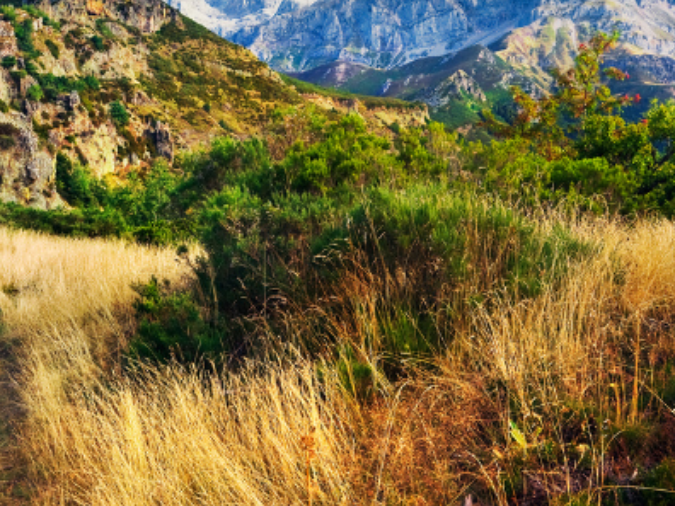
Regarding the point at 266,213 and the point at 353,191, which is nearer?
the point at 266,213

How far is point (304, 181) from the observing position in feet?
28.3

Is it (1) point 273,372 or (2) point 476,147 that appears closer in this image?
(1) point 273,372

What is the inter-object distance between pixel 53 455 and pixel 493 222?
3957mm

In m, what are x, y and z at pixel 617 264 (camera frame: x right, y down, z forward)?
(2.47, 0.10, 4.45)

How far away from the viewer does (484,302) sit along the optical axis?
394 cm

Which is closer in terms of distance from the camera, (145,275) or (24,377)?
(24,377)

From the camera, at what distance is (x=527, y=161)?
1031 centimetres

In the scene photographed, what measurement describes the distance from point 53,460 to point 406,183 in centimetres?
544

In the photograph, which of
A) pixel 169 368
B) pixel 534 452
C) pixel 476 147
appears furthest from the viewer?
pixel 476 147

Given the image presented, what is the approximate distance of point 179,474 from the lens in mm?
3017

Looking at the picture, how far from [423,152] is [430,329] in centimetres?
687

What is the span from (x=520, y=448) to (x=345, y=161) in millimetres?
6557

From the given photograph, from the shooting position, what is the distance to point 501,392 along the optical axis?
10.2 ft

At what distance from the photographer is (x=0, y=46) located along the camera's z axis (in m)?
80.6

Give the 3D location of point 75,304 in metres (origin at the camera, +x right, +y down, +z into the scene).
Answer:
(-3.30, 0.64, 6.71)

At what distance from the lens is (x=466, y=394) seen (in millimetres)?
3115

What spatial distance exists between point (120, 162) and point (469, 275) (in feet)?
278

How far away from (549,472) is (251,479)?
1.54 meters

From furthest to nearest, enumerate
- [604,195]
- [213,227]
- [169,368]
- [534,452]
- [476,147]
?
[476,147] → [604,195] → [213,227] → [169,368] → [534,452]

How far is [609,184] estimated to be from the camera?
33.6 feet

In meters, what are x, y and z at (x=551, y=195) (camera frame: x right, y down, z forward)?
(3.70, -1.00, 8.75)

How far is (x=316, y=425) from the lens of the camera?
2788 millimetres
